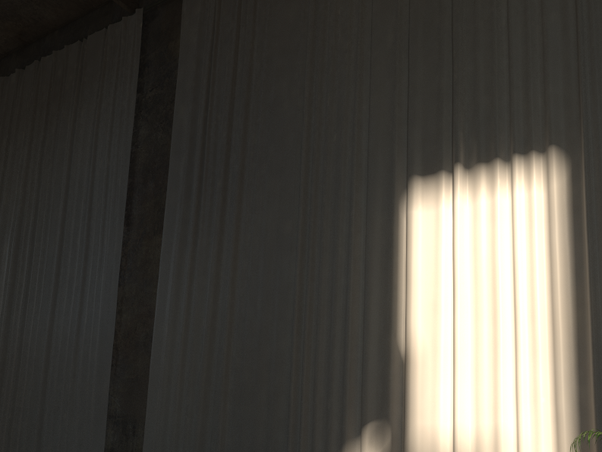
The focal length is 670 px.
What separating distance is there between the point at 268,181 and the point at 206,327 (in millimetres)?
2168

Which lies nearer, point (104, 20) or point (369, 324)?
point (369, 324)

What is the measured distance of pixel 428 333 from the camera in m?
7.33

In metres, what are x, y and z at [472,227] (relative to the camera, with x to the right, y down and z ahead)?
(1.90, 0.02, 7.47)

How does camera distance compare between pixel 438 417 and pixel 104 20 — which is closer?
pixel 438 417

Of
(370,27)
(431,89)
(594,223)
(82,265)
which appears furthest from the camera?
(82,265)

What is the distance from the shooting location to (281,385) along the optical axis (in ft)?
27.0

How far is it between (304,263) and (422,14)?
3375mm

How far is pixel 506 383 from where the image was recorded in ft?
21.9

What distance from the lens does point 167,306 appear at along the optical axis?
32.2 ft

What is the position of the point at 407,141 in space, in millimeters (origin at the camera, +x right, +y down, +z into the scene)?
(1291, -1003, 8365)

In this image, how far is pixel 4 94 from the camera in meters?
14.4

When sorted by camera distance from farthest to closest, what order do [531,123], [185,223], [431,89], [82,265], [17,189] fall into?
[17,189] → [82,265] → [185,223] → [431,89] → [531,123]

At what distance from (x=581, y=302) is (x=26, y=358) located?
916 centimetres

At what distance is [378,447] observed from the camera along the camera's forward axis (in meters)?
7.22

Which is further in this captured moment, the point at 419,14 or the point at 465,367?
the point at 419,14

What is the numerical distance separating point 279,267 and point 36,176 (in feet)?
20.8

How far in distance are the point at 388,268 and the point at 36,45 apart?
10.1m

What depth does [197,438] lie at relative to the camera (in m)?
8.65

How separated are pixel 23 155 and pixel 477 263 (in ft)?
31.6

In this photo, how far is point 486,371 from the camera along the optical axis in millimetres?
6809

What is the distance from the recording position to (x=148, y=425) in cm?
932

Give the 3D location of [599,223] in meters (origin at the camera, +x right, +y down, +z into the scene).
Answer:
(2.96, -0.02, 6.68)
